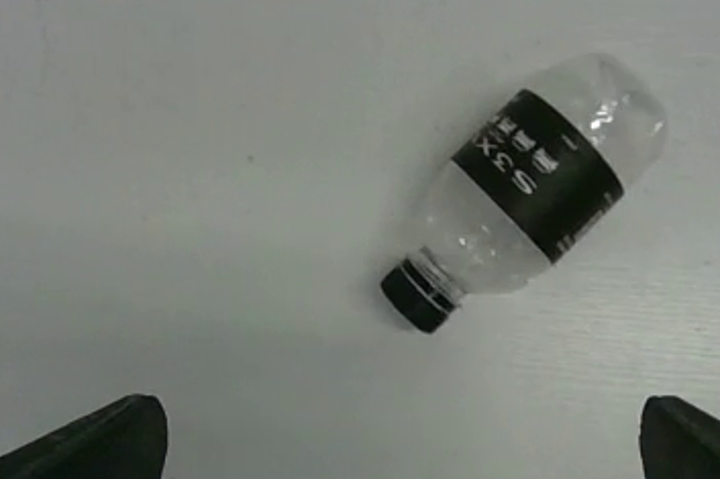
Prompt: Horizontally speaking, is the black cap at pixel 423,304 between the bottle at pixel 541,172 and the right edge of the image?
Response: no

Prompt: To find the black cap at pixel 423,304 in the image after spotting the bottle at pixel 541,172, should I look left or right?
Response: left

